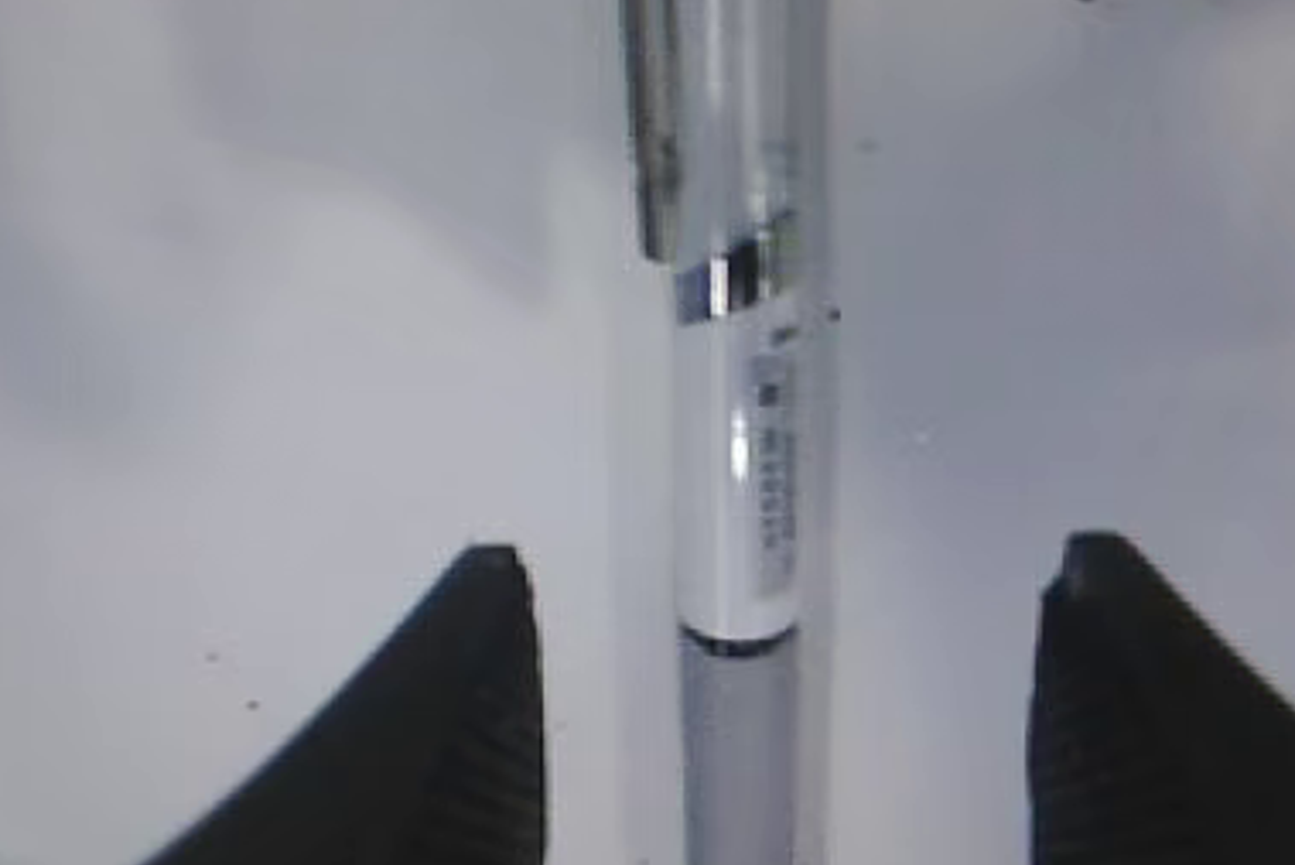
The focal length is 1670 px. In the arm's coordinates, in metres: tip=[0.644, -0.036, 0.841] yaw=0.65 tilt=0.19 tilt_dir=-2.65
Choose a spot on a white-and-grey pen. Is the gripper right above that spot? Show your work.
White-and-grey pen: pixel (736, 340)
Where the gripper would land: (845, 347)
Offset right in the picture ≈ -0.010 m
Offset up in the picture ≈ 0.004 m
Picture right, in the arm's axes = (cos(yaw), sin(yaw)) = (cos(0.65), sin(0.65)) = (0.796, 0.605)
Picture up, in the arm's axes = (-sin(yaw), cos(yaw)) = (-0.605, 0.796)
Move = offset right · picture right + offset up · picture up = -0.010 · (0.796, 0.605) + 0.004 · (-0.605, 0.796) = (-0.010, -0.003) m
New position = tip + move = (0.644, -0.036) + (-0.010, -0.003) = (0.634, -0.039) m
Length of the move = √((-0.010)² + (-0.003)²) = 0.010 m
Lined up (within 0.02 m)? 0.010 < 0.02, so yes
